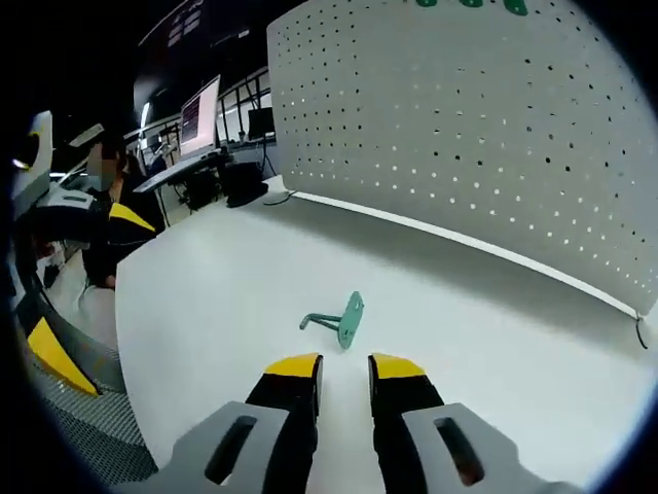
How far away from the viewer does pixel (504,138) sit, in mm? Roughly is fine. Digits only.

149

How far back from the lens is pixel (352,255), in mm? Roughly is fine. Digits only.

236

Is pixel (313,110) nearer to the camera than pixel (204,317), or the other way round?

pixel (204,317)

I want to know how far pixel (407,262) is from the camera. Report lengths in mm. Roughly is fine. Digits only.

219

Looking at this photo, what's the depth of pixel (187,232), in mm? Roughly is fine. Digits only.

339

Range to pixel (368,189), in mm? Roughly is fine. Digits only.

295

